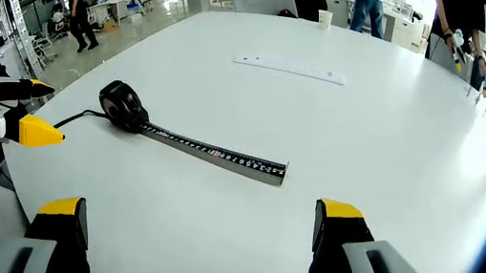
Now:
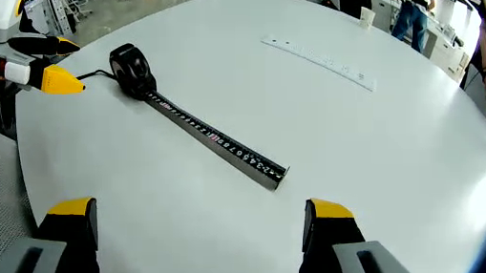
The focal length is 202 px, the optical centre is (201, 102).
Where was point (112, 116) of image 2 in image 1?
[111, 152]
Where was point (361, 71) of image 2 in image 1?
[329, 69]
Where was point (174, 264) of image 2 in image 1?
[212, 272]
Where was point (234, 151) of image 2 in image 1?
[237, 161]
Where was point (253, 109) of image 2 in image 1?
[242, 122]
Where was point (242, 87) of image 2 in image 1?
[227, 105]
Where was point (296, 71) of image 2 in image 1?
[271, 81]
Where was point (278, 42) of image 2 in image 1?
[249, 59]
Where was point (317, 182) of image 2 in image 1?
[314, 170]
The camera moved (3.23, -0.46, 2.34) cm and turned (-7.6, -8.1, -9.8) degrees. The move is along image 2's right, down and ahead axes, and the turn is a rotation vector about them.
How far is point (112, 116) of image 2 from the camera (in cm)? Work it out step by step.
Same point in image 1: (111, 152)
Lens distortion: too large to triangulate
Estimated depth ~ 30.0 cm
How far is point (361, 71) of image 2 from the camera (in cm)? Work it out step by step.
Same point in image 1: (329, 69)
Lens distortion: too large to triangulate
Estimated depth ~ 33.0 cm
